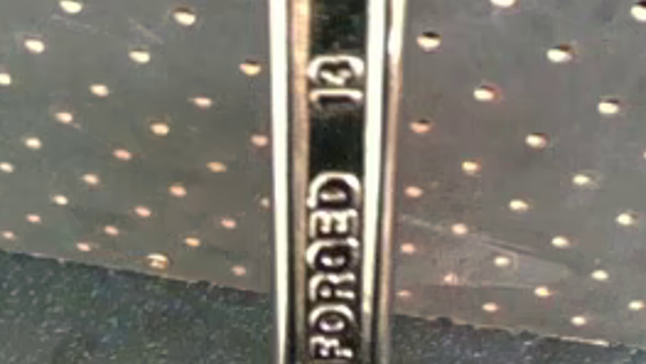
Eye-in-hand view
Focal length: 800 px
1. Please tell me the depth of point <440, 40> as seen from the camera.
~6.3 inches
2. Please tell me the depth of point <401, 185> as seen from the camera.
~8.0 inches
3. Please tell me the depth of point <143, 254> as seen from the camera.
~10.0 inches
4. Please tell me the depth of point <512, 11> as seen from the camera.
~6.0 inches
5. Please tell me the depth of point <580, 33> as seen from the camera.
~6.0 inches
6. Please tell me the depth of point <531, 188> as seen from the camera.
~7.6 inches
